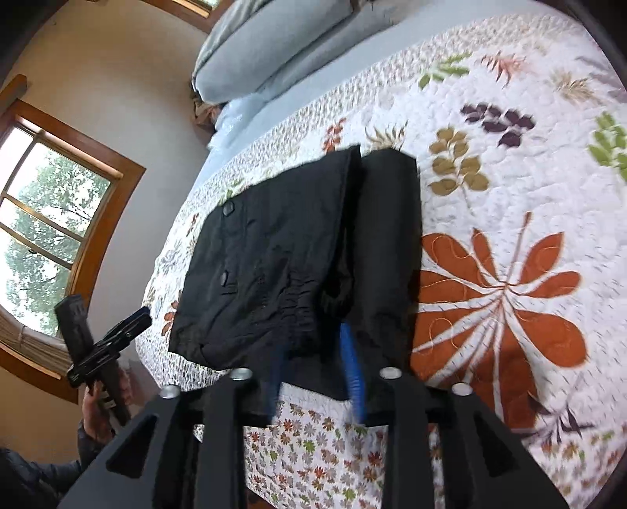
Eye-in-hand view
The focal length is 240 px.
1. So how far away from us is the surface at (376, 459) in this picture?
The camera is 13.7 cm from the surface at (376, 459).
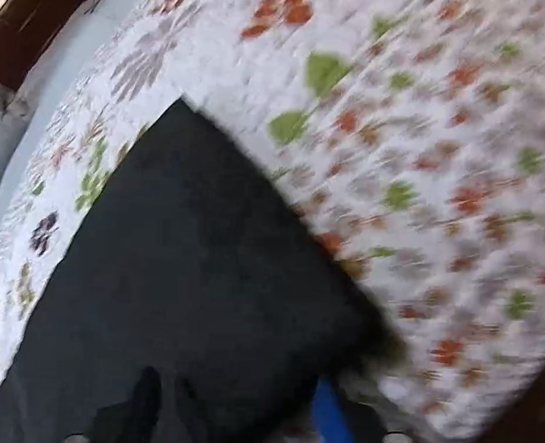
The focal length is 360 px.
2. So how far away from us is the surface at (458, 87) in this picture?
The camera is 14.6 cm from the surface at (458, 87).
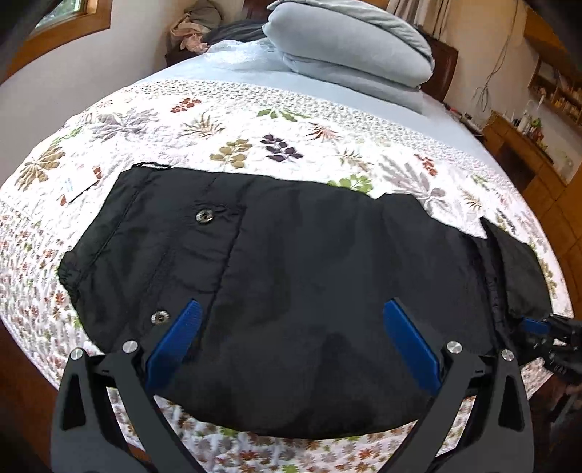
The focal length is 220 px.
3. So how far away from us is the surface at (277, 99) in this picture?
The camera is 52.1 cm from the surface at (277, 99).
